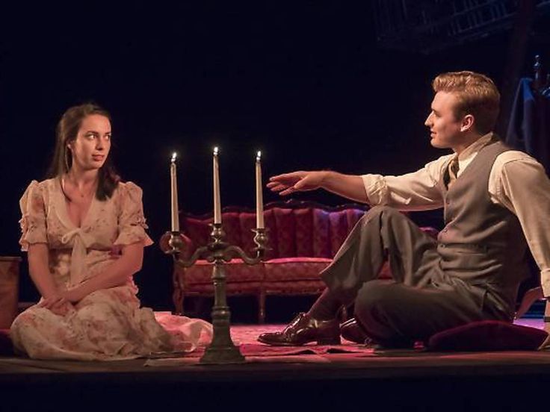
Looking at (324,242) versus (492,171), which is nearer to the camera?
(492,171)

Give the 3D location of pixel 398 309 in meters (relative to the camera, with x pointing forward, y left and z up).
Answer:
(6.20, -0.42, -0.35)

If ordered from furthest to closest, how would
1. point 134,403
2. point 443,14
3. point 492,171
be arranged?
point 443,14 → point 492,171 → point 134,403

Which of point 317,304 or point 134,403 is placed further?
point 317,304

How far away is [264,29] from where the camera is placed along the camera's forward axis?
15.4m

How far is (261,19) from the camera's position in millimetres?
15422

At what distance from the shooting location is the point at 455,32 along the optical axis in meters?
14.0

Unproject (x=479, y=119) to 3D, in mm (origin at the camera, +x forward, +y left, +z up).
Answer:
(6574, -731, 311)

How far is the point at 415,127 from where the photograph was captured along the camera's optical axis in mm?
15937

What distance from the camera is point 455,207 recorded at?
6.44 metres

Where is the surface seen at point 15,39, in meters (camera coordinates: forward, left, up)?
(14.21, 2.01, 1.29)

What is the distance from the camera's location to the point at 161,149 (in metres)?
15.2

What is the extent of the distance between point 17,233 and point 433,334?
8.51 m

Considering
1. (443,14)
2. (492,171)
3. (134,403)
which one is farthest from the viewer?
(443,14)

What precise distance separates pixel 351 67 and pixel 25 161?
306 cm

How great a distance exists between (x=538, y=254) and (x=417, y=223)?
976 cm

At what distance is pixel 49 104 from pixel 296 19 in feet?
7.79

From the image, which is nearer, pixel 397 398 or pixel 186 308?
pixel 397 398

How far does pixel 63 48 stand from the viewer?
14.4 m

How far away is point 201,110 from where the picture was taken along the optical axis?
1532 cm

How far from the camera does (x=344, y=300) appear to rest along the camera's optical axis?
262 inches

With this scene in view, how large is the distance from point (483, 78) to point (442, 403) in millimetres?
2026

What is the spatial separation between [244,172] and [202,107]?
0.75 m
